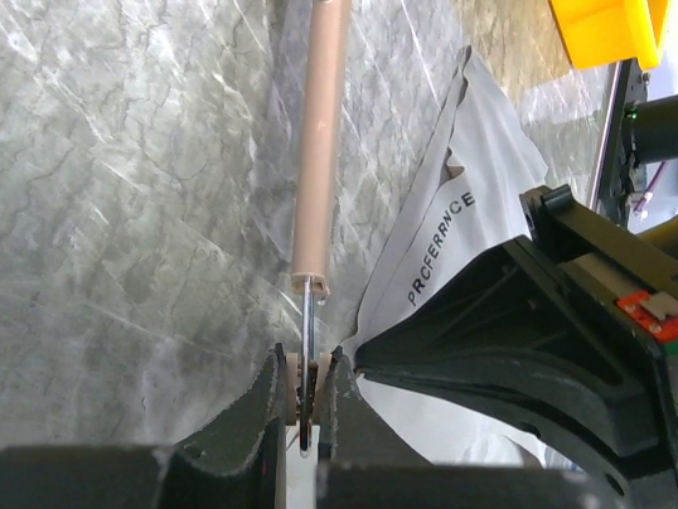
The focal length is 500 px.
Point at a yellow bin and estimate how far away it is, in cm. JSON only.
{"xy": [605, 32], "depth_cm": 37.7}
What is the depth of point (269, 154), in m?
0.187
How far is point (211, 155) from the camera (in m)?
0.170
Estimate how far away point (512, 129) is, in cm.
33.3
